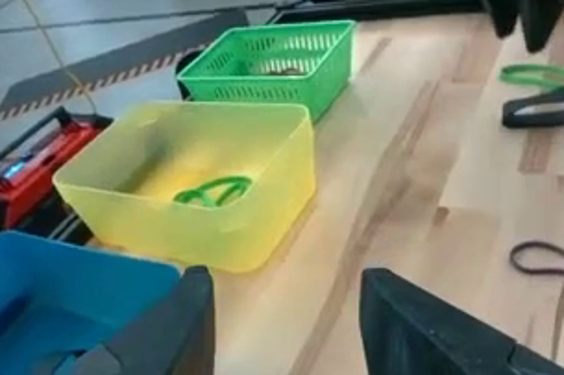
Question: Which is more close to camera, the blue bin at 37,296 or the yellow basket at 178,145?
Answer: The blue bin

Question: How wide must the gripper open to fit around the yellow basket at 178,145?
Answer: 20.5cm

